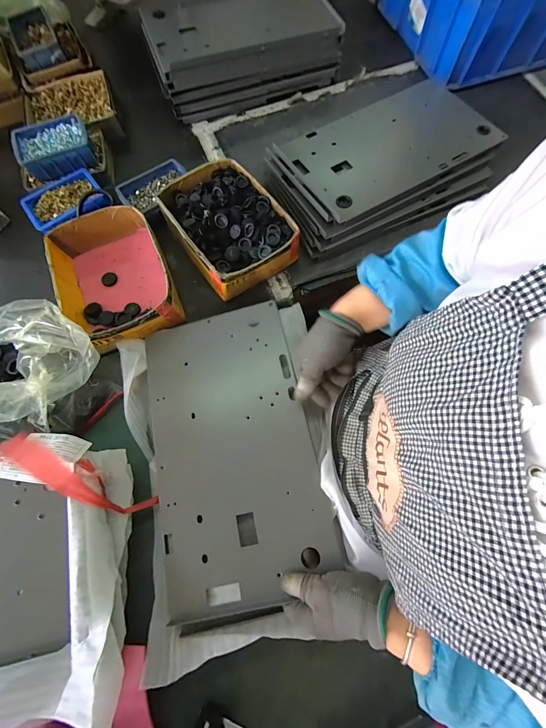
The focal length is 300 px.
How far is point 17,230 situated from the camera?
2.299 ft

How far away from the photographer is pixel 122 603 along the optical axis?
1.289 feet

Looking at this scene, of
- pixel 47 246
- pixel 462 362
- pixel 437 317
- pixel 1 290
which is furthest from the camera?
pixel 1 290

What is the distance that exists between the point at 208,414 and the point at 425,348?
33.2 cm

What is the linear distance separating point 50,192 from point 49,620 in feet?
2.482

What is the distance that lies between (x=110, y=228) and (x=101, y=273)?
0.098 metres

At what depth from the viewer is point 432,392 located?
215mm

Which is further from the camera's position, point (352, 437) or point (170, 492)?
point (170, 492)

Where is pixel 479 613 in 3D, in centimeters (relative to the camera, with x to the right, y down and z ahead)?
(12.1, 14.6, 17.2)

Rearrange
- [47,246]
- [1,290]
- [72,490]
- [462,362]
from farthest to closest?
[1,290] > [47,246] > [72,490] > [462,362]

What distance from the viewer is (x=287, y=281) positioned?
59.5cm

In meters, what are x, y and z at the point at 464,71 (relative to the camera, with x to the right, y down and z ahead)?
(0.468, -0.710, 0.732)

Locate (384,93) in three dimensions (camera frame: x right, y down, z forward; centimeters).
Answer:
(30.6, -73.7, 82.2)

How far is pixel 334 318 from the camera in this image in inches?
15.88

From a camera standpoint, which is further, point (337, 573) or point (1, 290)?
point (1, 290)

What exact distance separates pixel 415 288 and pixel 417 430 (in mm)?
227

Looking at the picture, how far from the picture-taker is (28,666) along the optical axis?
1.185 feet

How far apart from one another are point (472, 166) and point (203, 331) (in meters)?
0.641

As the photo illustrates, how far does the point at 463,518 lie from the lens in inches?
7.22

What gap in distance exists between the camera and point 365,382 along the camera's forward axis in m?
0.415

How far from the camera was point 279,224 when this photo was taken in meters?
0.557

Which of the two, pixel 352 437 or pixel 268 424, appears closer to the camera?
pixel 352 437

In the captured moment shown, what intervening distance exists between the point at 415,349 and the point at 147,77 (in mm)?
1413
